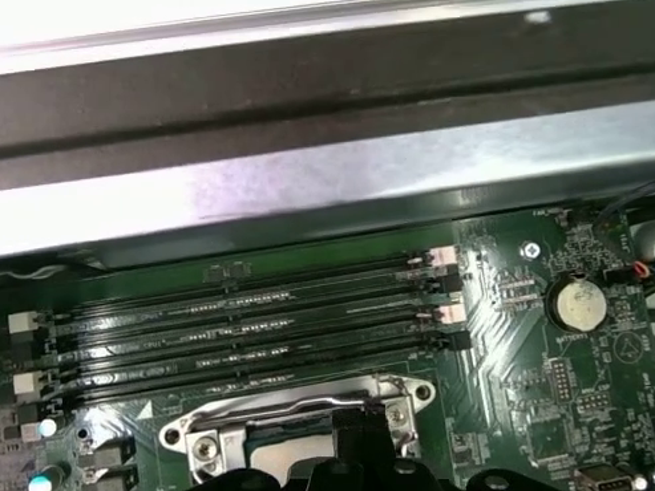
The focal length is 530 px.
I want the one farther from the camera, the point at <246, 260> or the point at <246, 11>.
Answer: point at <246, 11>
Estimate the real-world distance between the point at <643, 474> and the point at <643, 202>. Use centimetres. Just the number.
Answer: 11.1
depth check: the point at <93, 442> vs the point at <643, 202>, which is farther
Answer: point at <643, 202>
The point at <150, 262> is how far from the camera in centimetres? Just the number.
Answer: 19.8
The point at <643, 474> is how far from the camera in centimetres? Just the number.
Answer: 20.5
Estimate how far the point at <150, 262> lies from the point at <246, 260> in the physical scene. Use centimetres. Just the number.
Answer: 3.6
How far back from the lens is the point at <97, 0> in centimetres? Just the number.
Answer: 22.7
